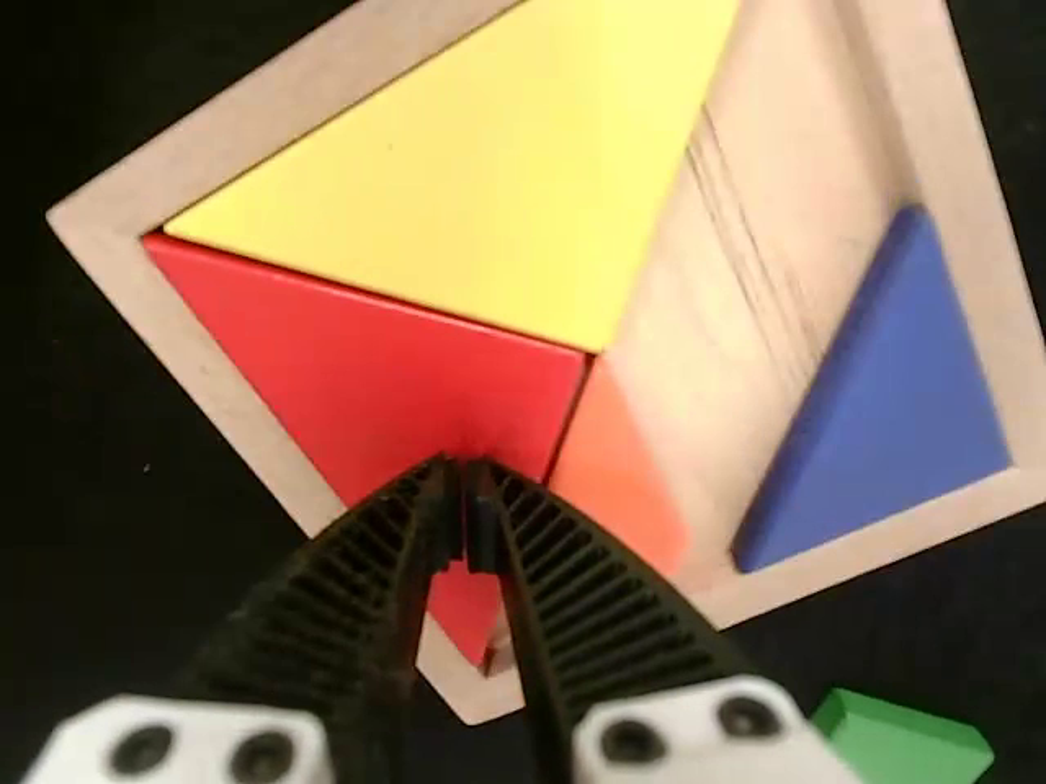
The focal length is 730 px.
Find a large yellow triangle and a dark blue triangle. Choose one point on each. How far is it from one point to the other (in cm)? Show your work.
Large yellow triangle: at (489, 182), depth: about 10.1 cm
Dark blue triangle: at (889, 402), depth: about 11.8 cm
Difference across the image: about 7.0 cm
Depth difference = 11.8 - 10.1 = 1.7 cm
Distance = sqrt(difference across the image^2 + depth difference^2) = sqrt(7.0^2 + 1.7^2) = 7.2 cm
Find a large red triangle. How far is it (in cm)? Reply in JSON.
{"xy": [358, 368], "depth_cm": 11.4}
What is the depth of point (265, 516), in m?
0.132
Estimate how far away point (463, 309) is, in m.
0.109
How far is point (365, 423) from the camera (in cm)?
11.9
